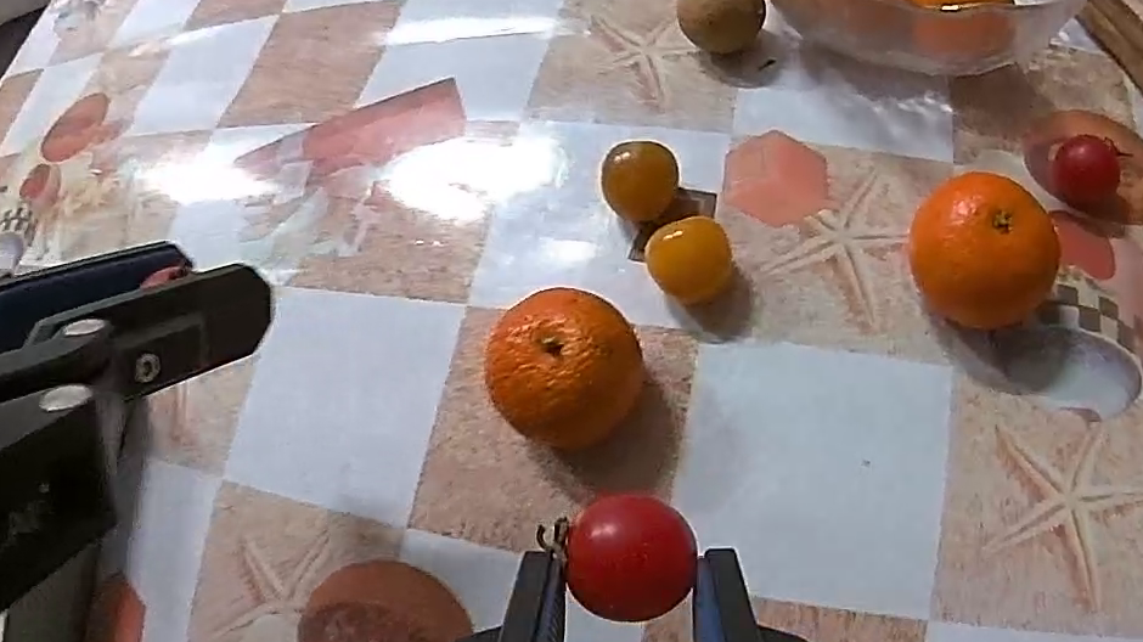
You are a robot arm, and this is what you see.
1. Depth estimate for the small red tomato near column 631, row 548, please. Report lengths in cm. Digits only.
11.4
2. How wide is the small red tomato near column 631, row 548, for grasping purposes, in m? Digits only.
0.021
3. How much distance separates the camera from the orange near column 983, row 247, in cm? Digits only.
15.5
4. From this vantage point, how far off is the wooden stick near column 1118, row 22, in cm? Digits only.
19.2
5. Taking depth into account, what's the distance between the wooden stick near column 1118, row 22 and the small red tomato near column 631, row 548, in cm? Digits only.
23.9
